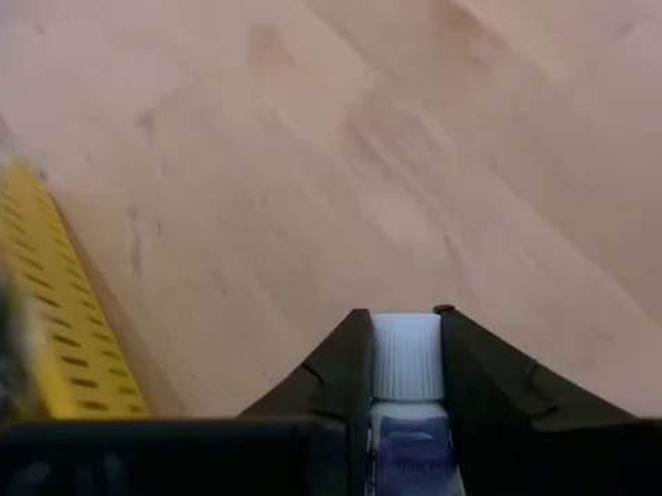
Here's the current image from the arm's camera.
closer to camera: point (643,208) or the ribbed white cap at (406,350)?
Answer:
the ribbed white cap at (406,350)
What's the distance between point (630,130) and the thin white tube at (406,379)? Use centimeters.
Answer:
13cm
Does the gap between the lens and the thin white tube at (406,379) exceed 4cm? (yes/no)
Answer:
yes
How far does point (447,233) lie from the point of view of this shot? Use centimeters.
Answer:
16cm
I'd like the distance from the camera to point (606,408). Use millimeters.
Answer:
58mm
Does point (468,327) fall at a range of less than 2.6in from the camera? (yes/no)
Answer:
no
